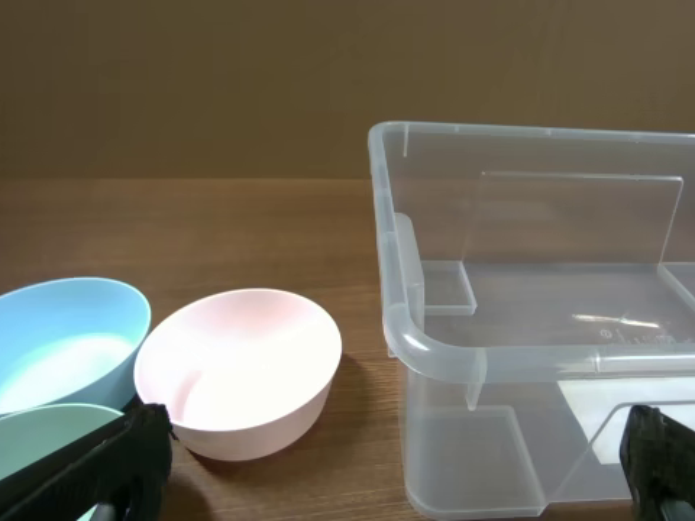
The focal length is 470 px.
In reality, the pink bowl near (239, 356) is 4.5 in wide.
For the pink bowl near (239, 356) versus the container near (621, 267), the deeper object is the container.
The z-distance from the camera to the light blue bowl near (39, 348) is 12.9 in.
